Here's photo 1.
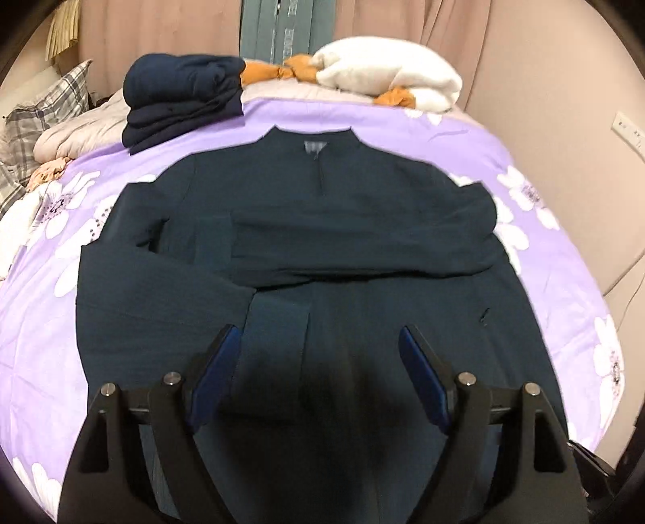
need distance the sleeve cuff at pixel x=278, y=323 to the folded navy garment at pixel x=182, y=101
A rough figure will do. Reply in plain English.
That's roughly 0.53 m.

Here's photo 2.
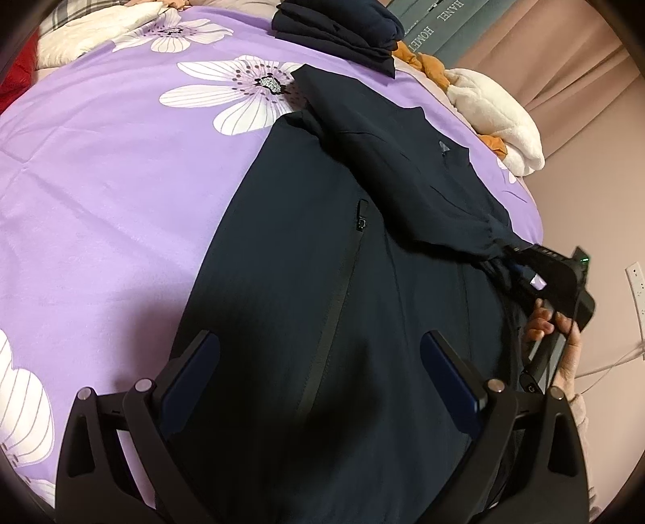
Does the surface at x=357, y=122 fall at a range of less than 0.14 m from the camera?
nope

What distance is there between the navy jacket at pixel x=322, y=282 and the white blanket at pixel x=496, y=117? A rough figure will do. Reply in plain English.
Close to 0.81 m.

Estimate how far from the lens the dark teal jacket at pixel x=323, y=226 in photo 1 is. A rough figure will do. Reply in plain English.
Its depth is about 0.26 m.

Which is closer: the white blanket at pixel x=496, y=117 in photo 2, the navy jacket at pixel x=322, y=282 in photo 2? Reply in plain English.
Going with the navy jacket.

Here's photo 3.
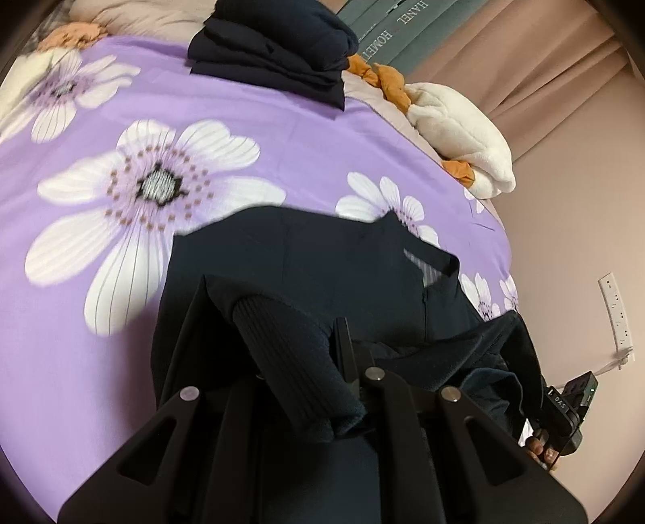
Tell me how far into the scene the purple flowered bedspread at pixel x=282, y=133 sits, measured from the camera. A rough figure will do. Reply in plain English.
I'd say 0.31 m.

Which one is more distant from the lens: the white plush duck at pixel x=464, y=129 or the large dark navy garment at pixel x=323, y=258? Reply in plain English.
Probably the white plush duck.

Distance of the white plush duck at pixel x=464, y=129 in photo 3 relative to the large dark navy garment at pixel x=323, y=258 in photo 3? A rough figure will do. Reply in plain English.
I'd say 0.62 m.

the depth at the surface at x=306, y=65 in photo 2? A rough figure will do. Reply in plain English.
Approximately 0.24 m.

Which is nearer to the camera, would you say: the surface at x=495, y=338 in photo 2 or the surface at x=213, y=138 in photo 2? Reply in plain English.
The surface at x=213, y=138 in photo 2 is in front.

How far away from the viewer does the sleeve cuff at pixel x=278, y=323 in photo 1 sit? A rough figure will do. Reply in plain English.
0.19 m or so.

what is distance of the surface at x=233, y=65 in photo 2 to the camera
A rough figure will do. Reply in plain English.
It's about 0.23 m away.

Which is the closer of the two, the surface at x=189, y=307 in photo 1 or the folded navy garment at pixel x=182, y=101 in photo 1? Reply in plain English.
Pretty sure it's the surface at x=189, y=307 in photo 1.

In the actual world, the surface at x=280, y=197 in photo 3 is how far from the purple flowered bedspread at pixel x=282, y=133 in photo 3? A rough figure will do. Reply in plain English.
I get 0.13 m.

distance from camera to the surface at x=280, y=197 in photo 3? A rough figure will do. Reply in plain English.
Looks like 0.25 m.

